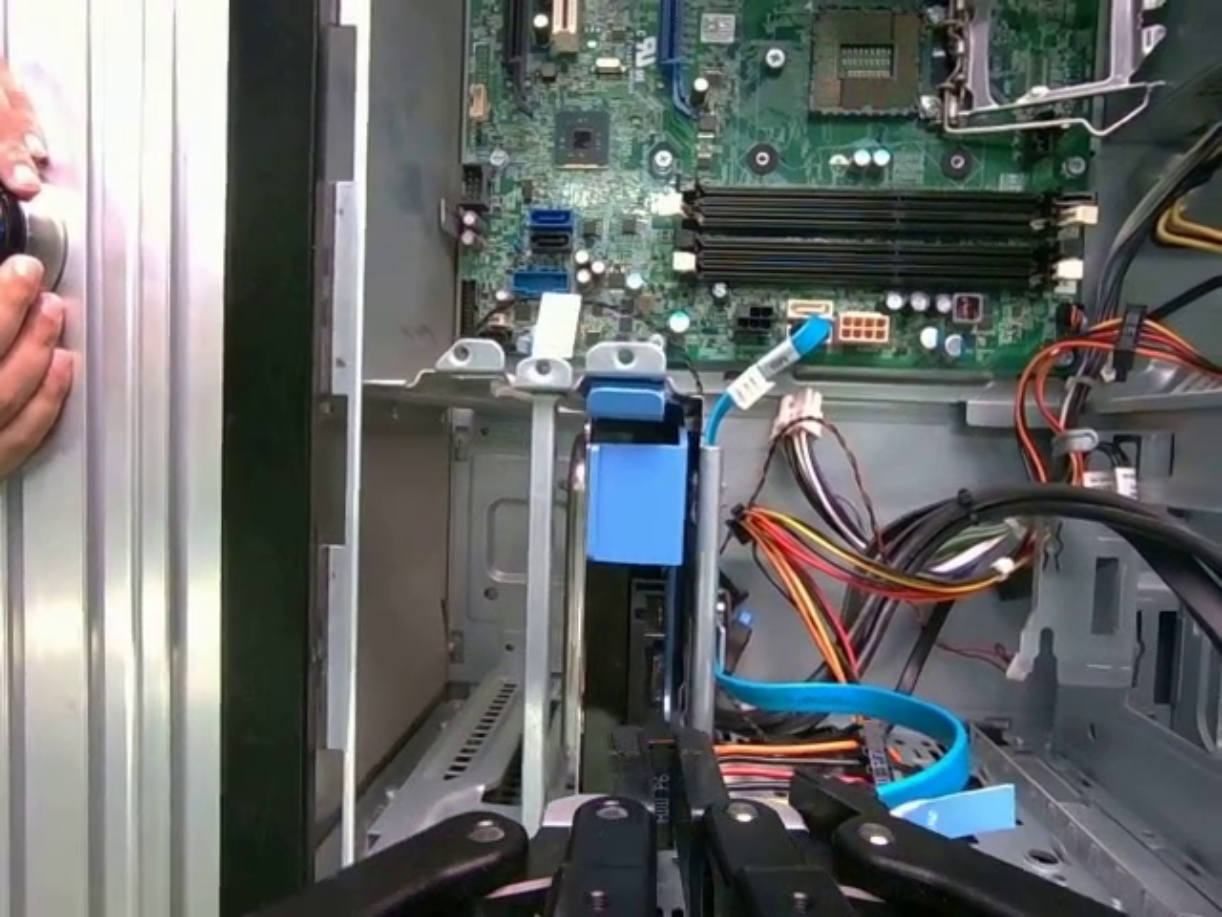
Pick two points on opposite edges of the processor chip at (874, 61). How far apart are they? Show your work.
Physical size: about 4.1 cm
Edge pixels: (813, 60), (918, 63)
Apparent size = sqrt((918 - 813)^2 + (63 - 60)^2) = 105 px
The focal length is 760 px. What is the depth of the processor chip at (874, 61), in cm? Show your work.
Depth = focal length * physical size / apparent size = 760 * 4.1 / 105 = 29.7 cm
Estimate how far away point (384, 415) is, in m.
0.24
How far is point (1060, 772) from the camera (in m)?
0.29
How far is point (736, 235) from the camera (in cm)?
30.2
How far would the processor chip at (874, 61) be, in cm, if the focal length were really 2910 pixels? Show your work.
Depth = focal length * physical size / apparent size = 2910 * 4.1 / 105 = 113.6 cm
